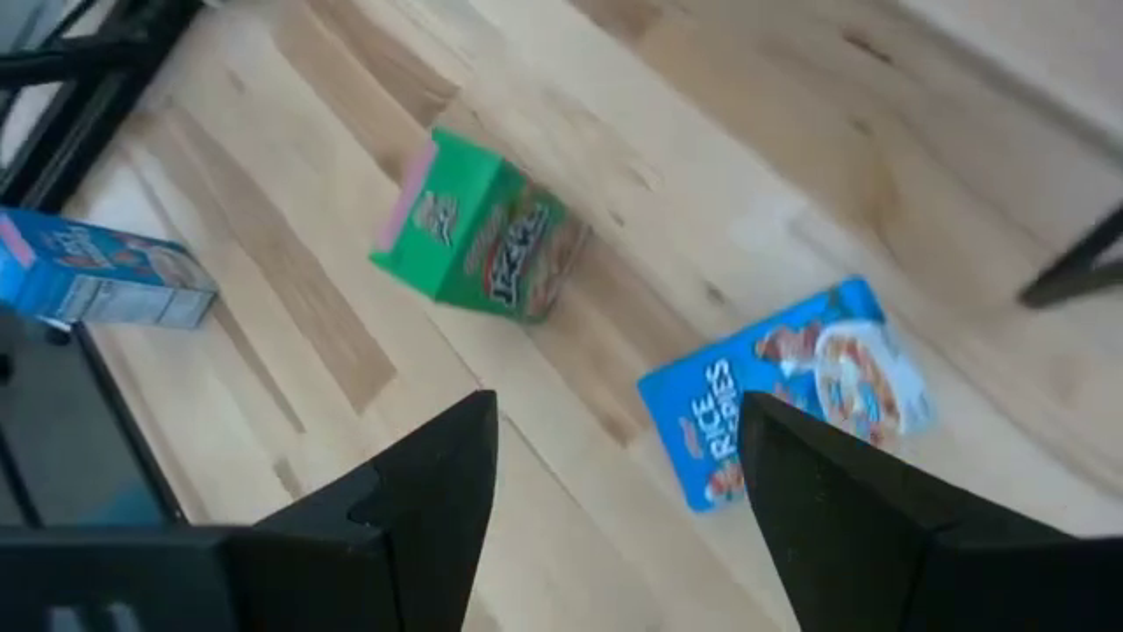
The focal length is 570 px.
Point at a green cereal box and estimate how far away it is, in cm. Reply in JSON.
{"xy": [481, 239], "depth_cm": 26.1}
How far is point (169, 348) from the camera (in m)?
0.49
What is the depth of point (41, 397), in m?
1.96
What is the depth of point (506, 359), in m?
0.37
